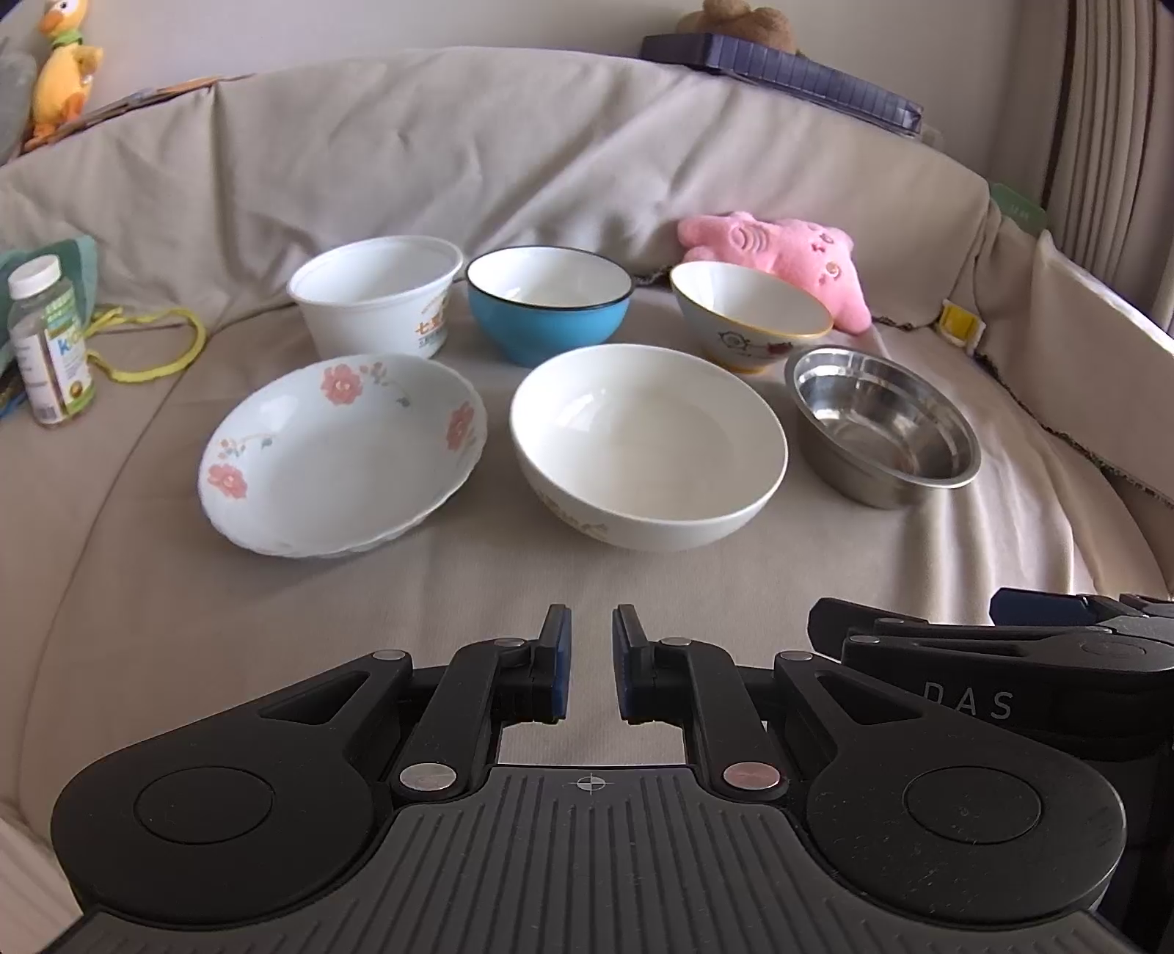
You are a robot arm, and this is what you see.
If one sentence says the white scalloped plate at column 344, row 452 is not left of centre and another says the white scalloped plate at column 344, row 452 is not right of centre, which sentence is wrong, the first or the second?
the first
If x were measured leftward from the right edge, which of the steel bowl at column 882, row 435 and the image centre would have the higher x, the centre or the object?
the centre
